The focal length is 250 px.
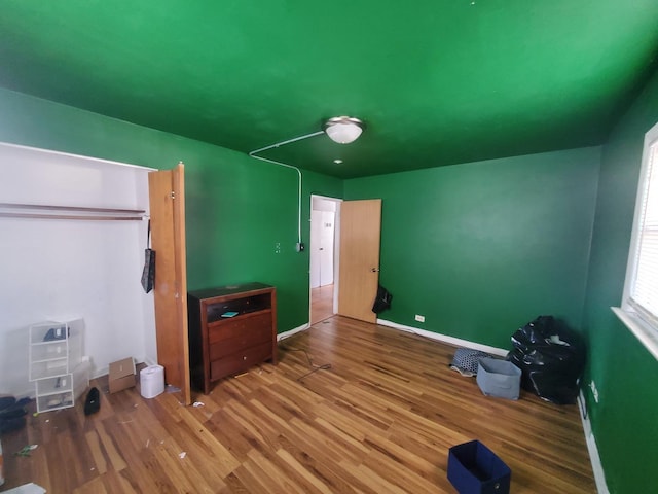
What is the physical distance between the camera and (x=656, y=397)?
994 millimetres

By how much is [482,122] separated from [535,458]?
2450 mm

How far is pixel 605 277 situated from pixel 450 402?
63.3 inches

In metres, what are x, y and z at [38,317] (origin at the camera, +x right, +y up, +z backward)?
(-2.42, -0.59, -2.07)

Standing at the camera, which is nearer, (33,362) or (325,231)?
(33,362)

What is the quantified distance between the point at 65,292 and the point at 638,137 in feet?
14.5

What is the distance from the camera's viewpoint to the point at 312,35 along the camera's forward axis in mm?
1104

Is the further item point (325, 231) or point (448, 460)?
point (325, 231)

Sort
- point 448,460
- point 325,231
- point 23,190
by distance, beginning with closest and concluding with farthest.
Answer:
point 448,460 → point 23,190 → point 325,231

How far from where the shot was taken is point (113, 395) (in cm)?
220

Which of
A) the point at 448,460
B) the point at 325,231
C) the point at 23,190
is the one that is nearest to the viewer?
the point at 448,460

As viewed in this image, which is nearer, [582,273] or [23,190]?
[23,190]

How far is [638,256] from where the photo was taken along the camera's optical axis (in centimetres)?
141

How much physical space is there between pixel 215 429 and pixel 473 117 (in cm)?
306

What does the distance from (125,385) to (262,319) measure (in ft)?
4.29

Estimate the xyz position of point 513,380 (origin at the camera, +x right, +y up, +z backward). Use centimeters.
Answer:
(169, -122, -228)

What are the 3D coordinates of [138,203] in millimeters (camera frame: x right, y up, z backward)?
(-1905, 436, -2484)

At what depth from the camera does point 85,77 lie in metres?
1.48

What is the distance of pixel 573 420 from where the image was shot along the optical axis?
6.76 feet

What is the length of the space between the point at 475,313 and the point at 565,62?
277cm

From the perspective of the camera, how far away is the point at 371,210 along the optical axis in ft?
13.2

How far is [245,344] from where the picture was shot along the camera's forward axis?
8.31ft

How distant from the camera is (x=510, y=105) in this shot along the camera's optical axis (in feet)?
5.53
